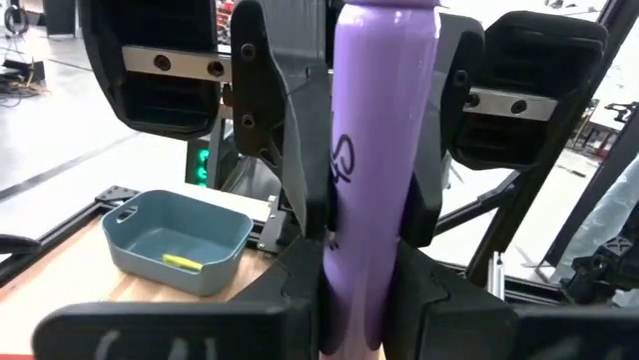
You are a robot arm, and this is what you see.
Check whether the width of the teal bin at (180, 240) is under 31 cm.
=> Yes.
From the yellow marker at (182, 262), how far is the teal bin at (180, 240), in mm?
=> Somewhere around 90 mm.
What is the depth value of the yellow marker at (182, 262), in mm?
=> Maybe 535 mm.
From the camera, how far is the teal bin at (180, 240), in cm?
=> Close to 61.4 cm.
